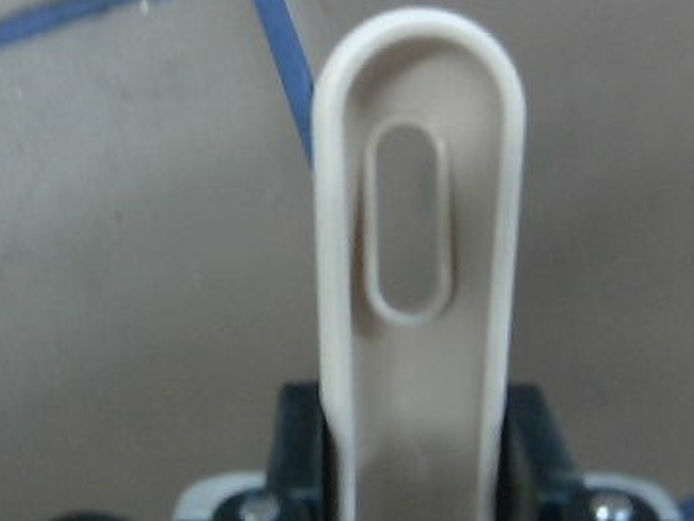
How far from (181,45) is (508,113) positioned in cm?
20.0

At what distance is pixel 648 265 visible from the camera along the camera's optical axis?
12.83 inches

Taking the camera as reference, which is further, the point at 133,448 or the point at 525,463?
the point at 133,448

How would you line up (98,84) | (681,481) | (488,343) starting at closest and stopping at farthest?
(488,343), (98,84), (681,481)

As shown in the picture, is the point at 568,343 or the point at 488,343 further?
the point at 568,343

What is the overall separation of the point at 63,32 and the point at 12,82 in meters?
0.025

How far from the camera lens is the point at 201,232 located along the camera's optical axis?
31.9 cm

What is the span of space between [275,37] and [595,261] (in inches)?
5.49

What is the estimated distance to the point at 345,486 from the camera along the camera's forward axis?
0.141 meters

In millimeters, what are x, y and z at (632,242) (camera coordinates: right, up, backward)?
(103, 7, -325)

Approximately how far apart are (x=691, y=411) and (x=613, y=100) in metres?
0.117

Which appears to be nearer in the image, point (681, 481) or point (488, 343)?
point (488, 343)

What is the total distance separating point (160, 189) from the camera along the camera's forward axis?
317 mm

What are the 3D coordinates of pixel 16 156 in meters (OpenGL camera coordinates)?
(-0.116, 0.036, -0.313)

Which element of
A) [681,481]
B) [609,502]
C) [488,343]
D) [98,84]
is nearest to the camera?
[609,502]

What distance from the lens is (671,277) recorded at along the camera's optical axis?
327 mm

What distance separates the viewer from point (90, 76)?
1.022 ft

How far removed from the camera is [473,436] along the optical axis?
0.153m

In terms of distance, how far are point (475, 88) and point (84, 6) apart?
21.1 centimetres

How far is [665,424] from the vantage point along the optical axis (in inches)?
13.06

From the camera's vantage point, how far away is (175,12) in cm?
31.0

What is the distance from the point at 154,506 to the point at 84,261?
0.092 m

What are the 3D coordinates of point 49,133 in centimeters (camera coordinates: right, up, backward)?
(-10.4, 4.5, -31.3)
